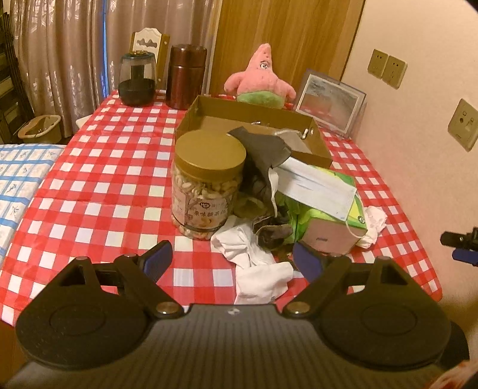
what's the real distance the nut jar located at <208, 164> to the cardboard box located at <208, 112> Estimated: 39.9 cm.
Quick one: depth of the cardboard box located at <208, 112>? I'd say 60.3 cm.
How wide should I open the fingers to get around the nut jar located at <208, 164>? That'd be about 8.5 cm.
real length of the nut jar located at <208, 164>? Roughly 15.8 cm.
Report the depth value at the nut jar located at <208, 164>. Its depth is about 25.3 cm.
